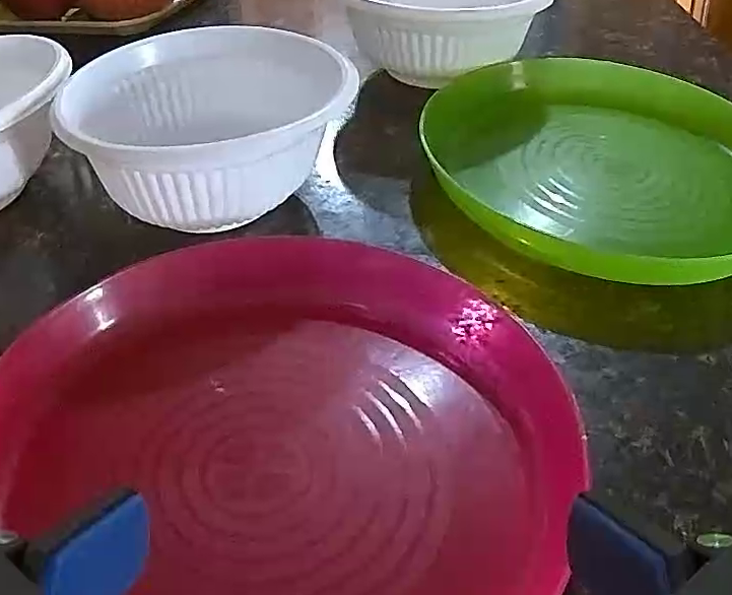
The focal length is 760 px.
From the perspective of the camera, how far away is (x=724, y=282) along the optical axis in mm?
294

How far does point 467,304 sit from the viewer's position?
0.255 metres

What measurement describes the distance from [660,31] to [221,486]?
0.471 m

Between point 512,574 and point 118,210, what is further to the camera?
point 118,210

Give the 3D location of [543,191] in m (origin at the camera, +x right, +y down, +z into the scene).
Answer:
(0.081, -0.049, 0.338)

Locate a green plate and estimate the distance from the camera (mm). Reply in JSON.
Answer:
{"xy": [611, 166], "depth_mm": 354}

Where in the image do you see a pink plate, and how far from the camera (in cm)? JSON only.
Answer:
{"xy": [266, 460], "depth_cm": 22.6}

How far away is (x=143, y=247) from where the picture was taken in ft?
1.035

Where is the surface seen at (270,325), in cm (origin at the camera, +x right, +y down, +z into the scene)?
(-3.4, 1.0, 27.2)

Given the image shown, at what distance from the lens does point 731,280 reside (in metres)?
0.293

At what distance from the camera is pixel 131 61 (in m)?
0.338

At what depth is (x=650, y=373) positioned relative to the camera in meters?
0.256

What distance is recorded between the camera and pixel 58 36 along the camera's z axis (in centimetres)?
52.3

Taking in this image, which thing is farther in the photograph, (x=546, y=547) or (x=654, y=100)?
(x=654, y=100)

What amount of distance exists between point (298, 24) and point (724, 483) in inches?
16.60

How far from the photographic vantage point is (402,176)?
354 mm

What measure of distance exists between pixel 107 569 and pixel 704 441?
0.645 feet

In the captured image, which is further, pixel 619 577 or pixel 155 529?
pixel 155 529

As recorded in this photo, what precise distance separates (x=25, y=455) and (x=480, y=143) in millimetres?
251
